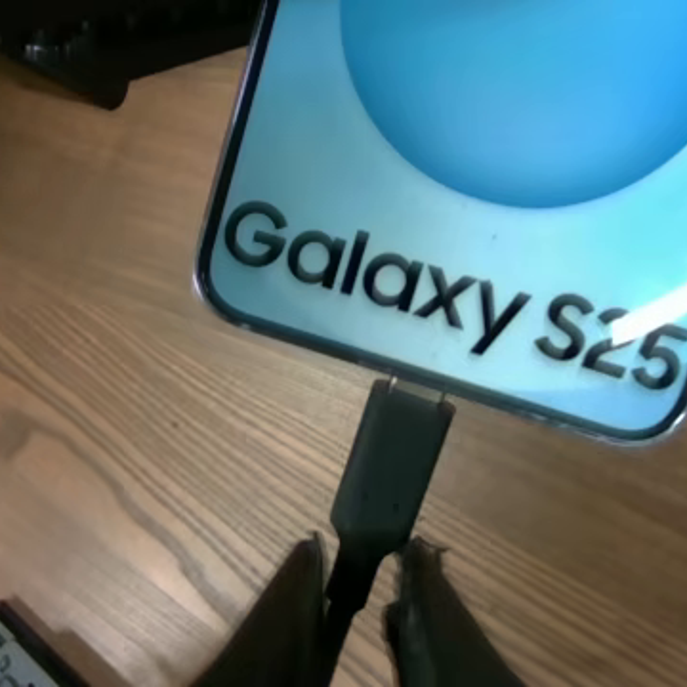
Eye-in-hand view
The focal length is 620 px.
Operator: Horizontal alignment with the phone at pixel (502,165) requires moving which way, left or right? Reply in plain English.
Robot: Hmm, right.
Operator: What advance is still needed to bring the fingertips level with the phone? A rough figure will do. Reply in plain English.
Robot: Estimated 1 cm.
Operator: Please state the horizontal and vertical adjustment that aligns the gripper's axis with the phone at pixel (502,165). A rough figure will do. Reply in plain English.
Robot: Move the gripper 2 cm right and 6 cm up.
